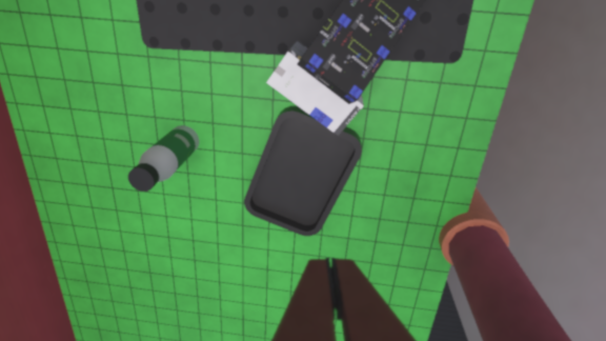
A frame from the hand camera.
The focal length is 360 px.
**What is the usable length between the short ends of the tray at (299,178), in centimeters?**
Roughly 15.6 cm

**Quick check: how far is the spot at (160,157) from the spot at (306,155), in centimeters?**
Roughly 18.6 cm

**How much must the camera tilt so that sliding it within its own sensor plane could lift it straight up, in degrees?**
Roughly 63 deg

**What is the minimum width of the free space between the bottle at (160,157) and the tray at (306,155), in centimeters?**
Roughly 8.9 cm

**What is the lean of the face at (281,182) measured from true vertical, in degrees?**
Roughly 90 deg

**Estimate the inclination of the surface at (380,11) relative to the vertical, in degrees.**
Roughly 61 deg

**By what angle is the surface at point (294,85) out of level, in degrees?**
Roughly 0 deg

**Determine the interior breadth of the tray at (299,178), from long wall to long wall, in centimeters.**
Roughly 10.2 cm

